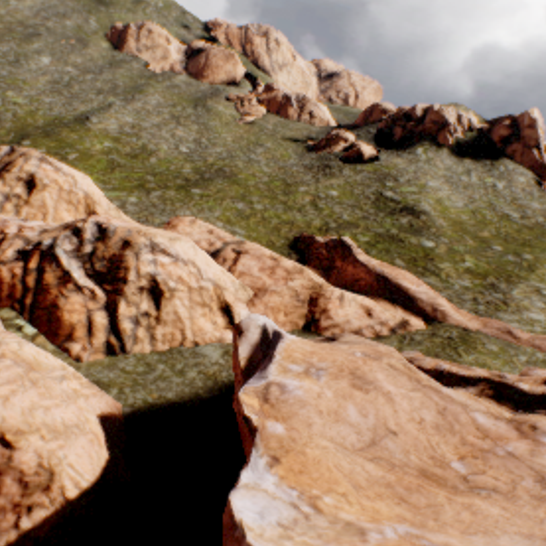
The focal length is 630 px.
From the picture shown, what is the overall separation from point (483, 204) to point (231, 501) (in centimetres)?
6028

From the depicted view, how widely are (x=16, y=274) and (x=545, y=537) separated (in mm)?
30372

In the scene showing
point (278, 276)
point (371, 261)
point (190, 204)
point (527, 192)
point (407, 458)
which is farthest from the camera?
point (527, 192)

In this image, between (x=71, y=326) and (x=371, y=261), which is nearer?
(x=71, y=326)

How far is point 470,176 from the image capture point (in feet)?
245

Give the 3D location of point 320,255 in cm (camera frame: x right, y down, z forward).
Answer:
(383, -143, 5099)

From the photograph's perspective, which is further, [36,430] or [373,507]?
[36,430]

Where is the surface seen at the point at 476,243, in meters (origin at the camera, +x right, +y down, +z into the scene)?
(18.55, -2.69, 57.82)

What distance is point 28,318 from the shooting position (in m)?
35.0

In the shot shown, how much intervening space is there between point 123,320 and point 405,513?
22686mm

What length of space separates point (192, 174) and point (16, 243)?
109 ft

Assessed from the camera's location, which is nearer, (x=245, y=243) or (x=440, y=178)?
(x=245, y=243)

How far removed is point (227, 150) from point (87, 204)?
33.0 metres

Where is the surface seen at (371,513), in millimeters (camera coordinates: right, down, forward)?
(2408, 5873, 15379)

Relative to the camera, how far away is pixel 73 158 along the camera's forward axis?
67.2m

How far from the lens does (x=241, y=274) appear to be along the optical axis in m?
43.4

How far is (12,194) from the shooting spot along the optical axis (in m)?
45.8

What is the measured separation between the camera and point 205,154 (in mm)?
75970

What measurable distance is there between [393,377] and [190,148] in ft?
193

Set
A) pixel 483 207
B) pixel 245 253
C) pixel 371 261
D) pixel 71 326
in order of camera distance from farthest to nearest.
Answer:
pixel 483 207, pixel 371 261, pixel 245 253, pixel 71 326

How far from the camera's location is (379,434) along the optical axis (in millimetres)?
20966

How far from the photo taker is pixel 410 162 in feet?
250

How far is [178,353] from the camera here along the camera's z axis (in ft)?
118
